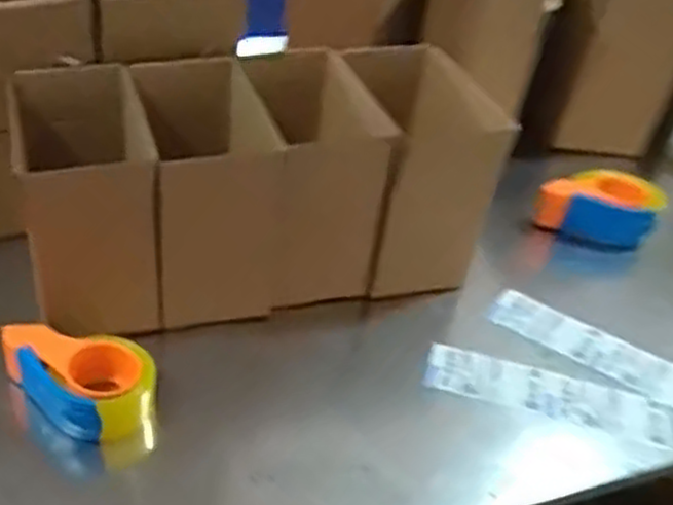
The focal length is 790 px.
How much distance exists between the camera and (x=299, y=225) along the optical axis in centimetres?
90.0

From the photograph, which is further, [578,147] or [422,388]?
[578,147]

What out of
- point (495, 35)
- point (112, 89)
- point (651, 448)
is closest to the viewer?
point (651, 448)

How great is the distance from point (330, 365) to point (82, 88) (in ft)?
1.47

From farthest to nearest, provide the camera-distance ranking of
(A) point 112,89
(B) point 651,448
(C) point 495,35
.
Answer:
1. (C) point 495,35
2. (A) point 112,89
3. (B) point 651,448

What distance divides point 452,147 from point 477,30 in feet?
1.24

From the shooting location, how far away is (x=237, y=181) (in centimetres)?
82.9

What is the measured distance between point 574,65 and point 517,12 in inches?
5.52

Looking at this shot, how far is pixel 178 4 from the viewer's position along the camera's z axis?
0.98 metres

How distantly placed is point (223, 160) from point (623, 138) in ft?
2.52

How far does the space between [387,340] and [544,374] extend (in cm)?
19.2

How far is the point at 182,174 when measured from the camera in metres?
0.80

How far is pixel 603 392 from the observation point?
0.92 meters

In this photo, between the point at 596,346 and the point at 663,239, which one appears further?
the point at 663,239

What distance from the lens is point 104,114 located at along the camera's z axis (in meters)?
0.96

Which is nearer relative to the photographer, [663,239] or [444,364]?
[444,364]

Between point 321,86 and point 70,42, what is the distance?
0.31 meters

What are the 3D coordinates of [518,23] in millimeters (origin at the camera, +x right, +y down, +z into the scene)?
(252, -319, 1233)

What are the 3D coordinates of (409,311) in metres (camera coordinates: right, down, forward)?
(0.089, 0.077, 1.013)

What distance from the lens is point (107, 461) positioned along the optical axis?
761 millimetres

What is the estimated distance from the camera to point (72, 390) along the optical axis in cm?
76.1

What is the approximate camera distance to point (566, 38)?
1.30 meters

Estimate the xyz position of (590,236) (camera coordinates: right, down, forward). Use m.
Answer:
(0.340, -0.016, 1.148)
